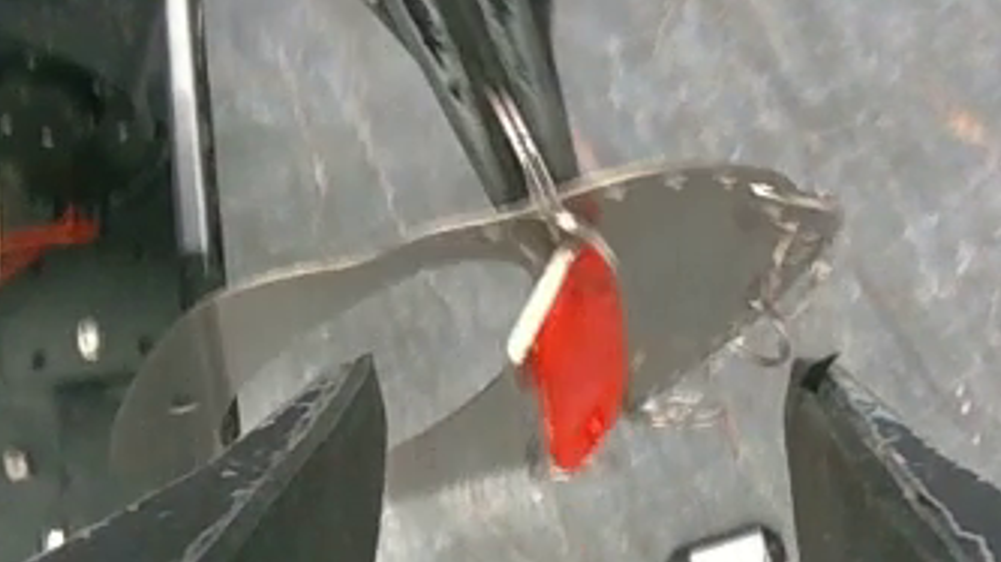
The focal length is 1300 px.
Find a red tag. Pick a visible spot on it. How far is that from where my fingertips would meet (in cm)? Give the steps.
Where the fingertips would meet: pixel (583, 388), depth ≈ 15.0 cm
Red tag: pixel (563, 344), depth ≈ 19.1 cm
Ahead = object depth - fingertip depth = 19.1 - 15.0 = 4.1 cm
Right of the fingertips ≈ -0.3 cm
Down from the fingertips ≈ -0.2 cm
Straight-line distance = √(ahead² + right² + down²) = √(4.1² + (-0.3)² + (-0.2)²) = 4.1 cm
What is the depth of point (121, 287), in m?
0.512
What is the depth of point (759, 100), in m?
0.589
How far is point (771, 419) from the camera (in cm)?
52.6
